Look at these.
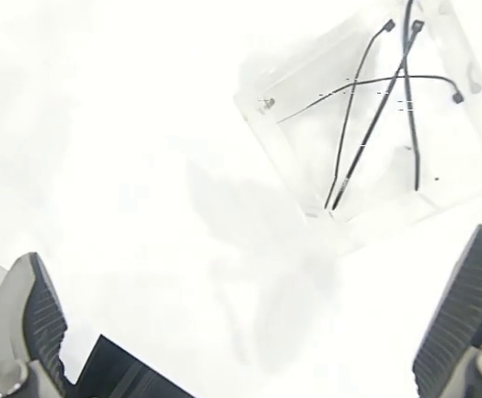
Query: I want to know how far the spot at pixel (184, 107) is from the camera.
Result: 24.2 cm
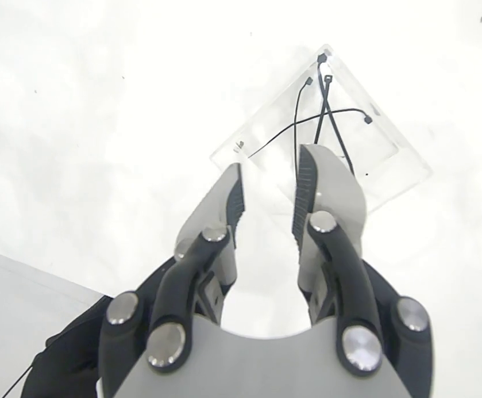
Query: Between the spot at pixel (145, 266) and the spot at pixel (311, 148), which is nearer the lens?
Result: the spot at pixel (311, 148)
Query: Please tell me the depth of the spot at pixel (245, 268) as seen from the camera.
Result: 24.8 cm
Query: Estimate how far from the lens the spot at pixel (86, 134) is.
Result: 21.8 cm
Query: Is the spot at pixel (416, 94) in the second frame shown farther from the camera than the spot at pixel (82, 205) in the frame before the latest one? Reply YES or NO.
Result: NO
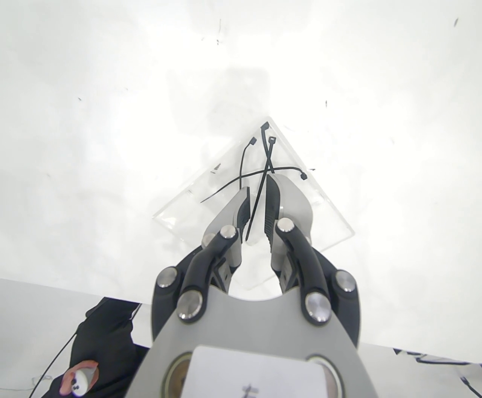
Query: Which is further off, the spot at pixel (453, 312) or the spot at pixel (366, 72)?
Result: the spot at pixel (453, 312)
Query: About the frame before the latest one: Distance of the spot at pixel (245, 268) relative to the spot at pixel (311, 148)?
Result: 16.1 cm
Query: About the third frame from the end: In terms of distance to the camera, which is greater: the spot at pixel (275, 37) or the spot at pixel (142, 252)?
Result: the spot at pixel (142, 252)
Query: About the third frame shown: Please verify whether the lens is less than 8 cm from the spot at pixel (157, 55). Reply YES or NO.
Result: NO
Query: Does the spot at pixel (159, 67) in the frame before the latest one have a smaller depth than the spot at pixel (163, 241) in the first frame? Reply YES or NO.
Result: YES
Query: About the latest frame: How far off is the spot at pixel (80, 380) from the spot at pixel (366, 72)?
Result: 88.5 cm
